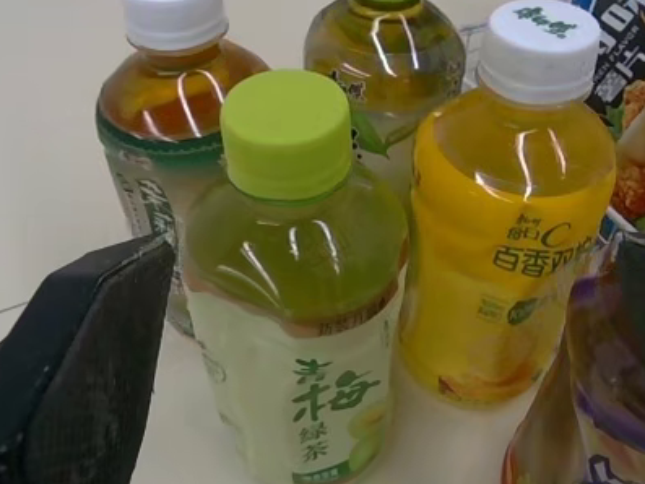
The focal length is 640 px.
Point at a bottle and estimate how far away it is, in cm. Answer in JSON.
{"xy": [294, 252], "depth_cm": 15.4}
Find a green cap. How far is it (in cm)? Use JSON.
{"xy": [283, 117], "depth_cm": 14.3}
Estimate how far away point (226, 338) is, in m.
0.170
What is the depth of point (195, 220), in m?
0.169
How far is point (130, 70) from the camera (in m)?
0.209
